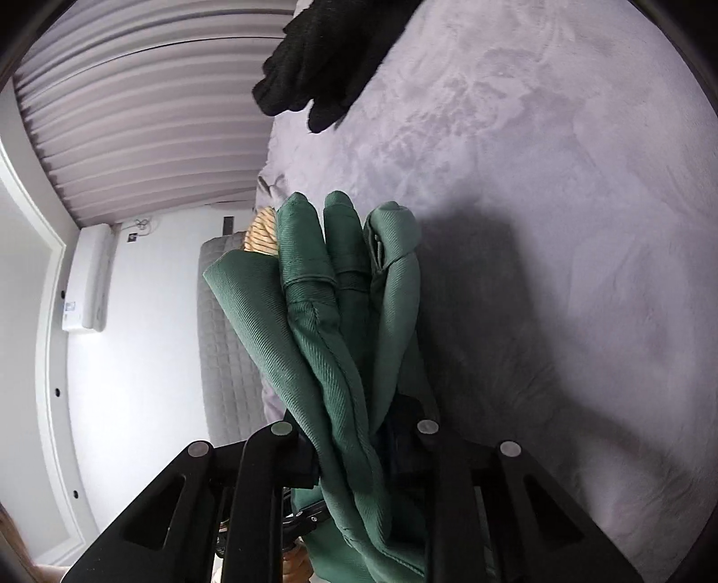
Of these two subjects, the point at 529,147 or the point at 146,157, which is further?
the point at 146,157

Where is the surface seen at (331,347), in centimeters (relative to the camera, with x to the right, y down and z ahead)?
(-0.6, 1.3, 8.4)

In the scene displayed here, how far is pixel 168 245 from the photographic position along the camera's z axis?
5.857 ft

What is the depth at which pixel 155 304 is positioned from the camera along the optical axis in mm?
1638

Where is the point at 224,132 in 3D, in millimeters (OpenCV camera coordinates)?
(-800, -1084, 1340)

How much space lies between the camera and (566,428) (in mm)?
79

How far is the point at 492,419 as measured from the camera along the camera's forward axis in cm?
12.1

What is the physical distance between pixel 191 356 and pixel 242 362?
0.48 m

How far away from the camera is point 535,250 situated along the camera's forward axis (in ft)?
0.31

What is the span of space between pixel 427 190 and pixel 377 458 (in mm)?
146

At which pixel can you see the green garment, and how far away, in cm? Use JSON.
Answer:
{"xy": [323, 278], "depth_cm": 9.0}

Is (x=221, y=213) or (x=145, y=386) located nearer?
(x=145, y=386)

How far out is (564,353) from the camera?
3.32 inches

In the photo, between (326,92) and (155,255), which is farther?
(155,255)

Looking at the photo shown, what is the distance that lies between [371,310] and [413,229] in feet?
0.12

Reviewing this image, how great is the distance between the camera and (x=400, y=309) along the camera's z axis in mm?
93

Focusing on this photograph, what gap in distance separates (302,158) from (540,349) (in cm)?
55.3

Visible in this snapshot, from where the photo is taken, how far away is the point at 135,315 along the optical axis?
1.56 meters
